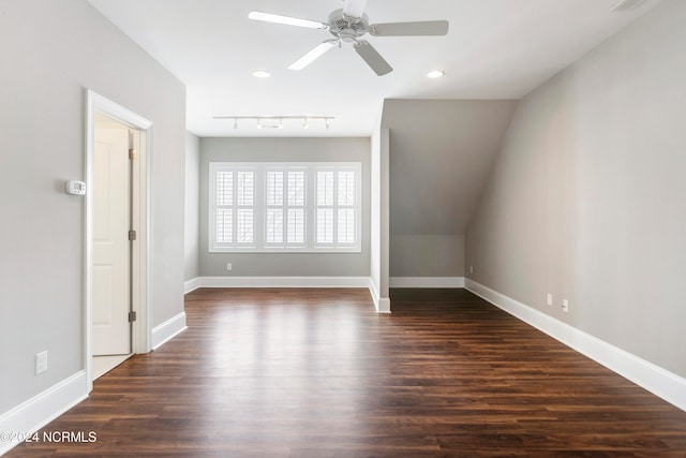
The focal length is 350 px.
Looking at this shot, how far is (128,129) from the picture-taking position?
127 inches

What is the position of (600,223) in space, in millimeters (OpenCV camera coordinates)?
(2303, -48, 3129)

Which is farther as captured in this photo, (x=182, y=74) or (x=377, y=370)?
(x=182, y=74)

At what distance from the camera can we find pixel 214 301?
17.8 ft

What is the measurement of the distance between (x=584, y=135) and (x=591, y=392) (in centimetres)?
227

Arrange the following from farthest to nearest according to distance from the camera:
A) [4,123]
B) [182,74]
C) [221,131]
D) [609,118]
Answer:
[221,131] > [182,74] > [609,118] > [4,123]

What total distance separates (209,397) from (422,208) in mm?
4691

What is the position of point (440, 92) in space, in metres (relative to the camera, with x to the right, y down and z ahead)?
(1.20, -1.68, 4.33)

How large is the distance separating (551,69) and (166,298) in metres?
4.65

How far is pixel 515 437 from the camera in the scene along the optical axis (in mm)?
2004

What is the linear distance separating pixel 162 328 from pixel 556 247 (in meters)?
4.23

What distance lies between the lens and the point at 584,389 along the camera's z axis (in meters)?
2.58

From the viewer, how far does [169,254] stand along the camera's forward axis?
147 inches

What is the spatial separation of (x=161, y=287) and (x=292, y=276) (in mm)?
3221

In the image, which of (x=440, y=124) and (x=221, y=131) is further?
(x=221, y=131)

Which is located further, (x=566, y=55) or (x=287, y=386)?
(x=566, y=55)

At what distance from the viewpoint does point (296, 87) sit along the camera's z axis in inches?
162

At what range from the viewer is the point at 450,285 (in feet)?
22.1

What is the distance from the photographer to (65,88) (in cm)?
229

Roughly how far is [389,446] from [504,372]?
1.43 m

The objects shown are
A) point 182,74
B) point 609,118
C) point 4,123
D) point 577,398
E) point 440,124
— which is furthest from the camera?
point 440,124

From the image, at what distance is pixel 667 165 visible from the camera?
249cm

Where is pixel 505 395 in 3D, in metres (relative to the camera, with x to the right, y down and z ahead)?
(1.15, 1.18, 2.49)
